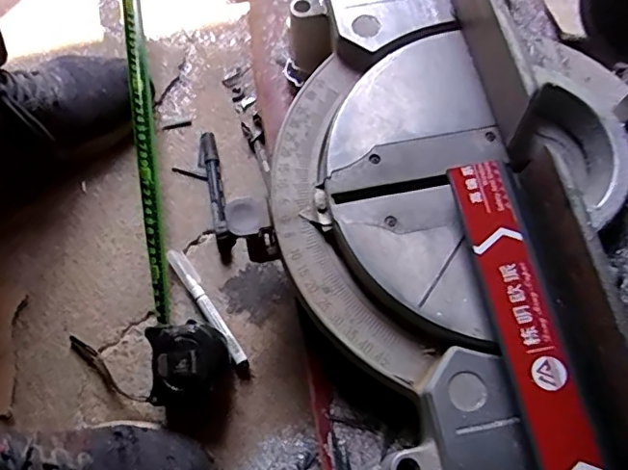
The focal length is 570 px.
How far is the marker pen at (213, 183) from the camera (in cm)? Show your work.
Edge pixels: (204, 132), (219, 236)
True size parallel to the image plane ≈ 10.5 cm
Size in the image = √((219 − 204)² + (236 − 132)²) = 105 px
Depth = focal length × true size ÷ size in the image = 570 × 10.5 ÷ 105 = 57.0 cm
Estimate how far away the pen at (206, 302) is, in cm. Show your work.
Edge pixels: (170, 249), (248, 367)
True size parallel to the image plane ≈ 13.1 cm
Size in the image = √((248 − 170)² + (367 − 249)²) = 141 px
Depth = focal length × true size ÷ size in the image = 570 × 13.1 ÷ 141 = 53.0 cm
